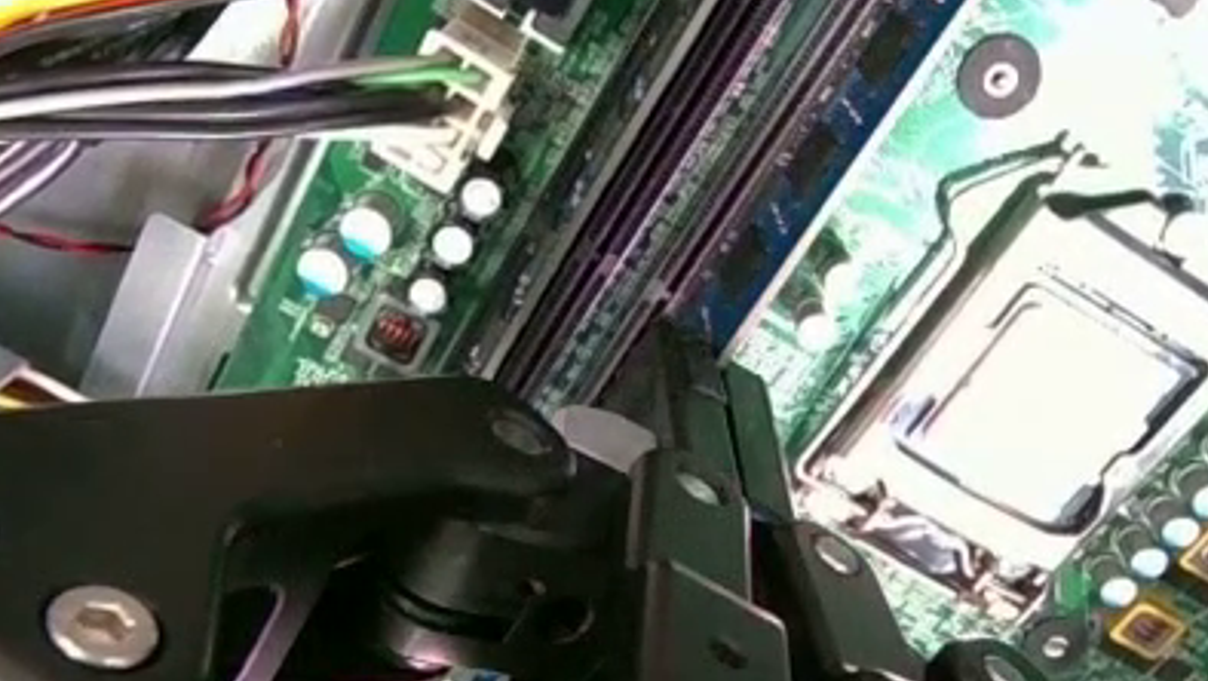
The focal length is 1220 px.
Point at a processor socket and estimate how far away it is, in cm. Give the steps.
Position in the image: (1068, 351)
Edge pixels: (908, 560), (1153, 250)
Apparent size = sqrt((1153 - 908)^2 + (560 - 250)^2) = 395 px
Physical size: about 6.5 cm
Distance = focal length * physical size / apparent size = 1220 * 6.5 / 395 = 20.1 cm
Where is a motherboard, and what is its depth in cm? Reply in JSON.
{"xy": [1114, 176], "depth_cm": 18.1}
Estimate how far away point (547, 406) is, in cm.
20.1
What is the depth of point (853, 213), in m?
0.186
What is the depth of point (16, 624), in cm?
7.0
